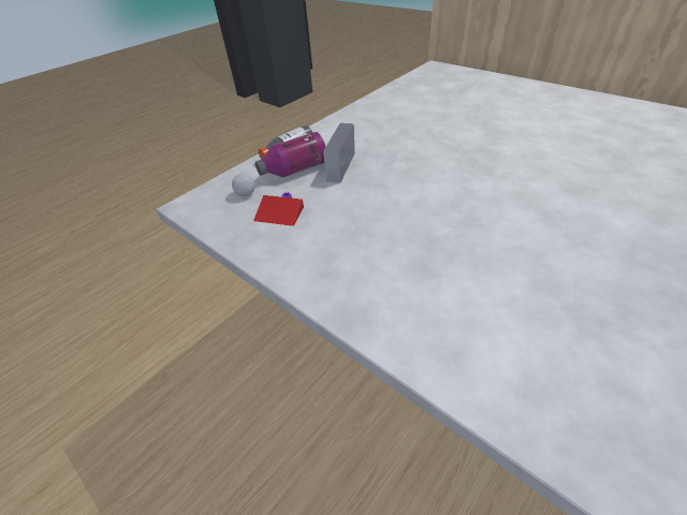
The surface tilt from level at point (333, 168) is 90°.
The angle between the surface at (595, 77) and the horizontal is 90°.
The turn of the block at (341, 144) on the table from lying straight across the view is 75°.
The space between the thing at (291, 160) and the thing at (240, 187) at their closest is 2.1 centimeters.
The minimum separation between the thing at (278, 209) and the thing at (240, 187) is 3.2 centimeters.
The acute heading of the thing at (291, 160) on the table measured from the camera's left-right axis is 31°.
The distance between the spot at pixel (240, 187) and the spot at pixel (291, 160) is 11.6 centimeters.
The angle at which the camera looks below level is 44°.
